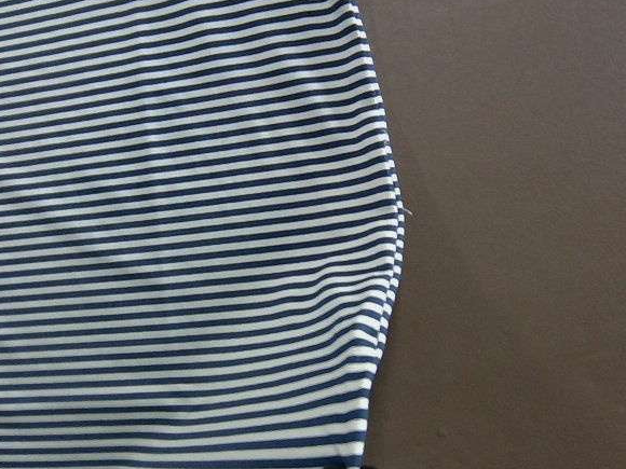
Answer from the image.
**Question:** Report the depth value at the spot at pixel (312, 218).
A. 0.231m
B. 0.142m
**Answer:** A.

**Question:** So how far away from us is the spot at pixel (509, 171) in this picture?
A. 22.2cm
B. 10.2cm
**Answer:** A.

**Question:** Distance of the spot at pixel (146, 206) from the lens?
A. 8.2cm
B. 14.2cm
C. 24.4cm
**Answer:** C.

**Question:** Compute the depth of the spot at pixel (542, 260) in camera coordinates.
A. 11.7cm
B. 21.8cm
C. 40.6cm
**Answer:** B.

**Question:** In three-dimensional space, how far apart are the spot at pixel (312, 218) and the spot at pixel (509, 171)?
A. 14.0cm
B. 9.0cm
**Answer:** B.

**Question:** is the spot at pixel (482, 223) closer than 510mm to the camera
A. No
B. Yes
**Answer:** B.

